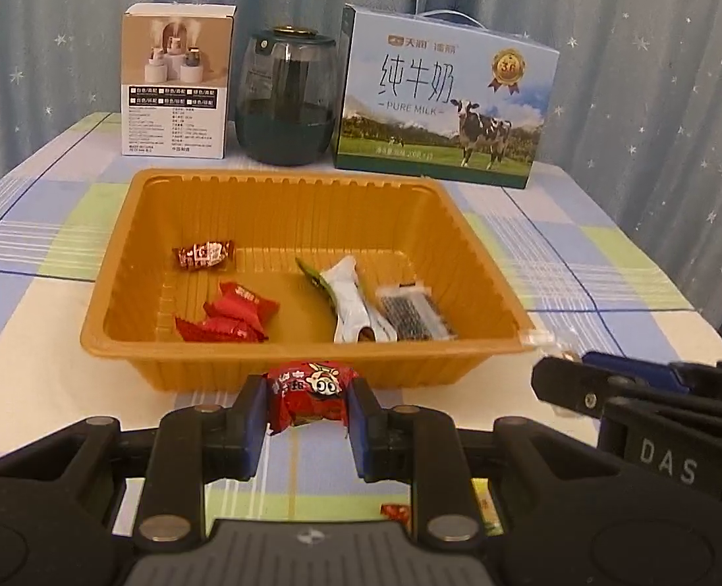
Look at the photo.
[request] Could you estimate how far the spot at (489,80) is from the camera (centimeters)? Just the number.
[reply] 57.1
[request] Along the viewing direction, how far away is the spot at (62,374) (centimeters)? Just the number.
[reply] 28.3
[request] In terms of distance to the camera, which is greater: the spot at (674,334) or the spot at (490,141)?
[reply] spot at (490,141)
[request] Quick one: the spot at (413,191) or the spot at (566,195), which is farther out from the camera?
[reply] spot at (566,195)
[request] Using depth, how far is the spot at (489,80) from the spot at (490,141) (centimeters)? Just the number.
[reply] 8.5
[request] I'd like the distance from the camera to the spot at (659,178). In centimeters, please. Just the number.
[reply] 98.0
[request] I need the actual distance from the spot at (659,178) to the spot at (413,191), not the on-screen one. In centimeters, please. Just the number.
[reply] 86.7
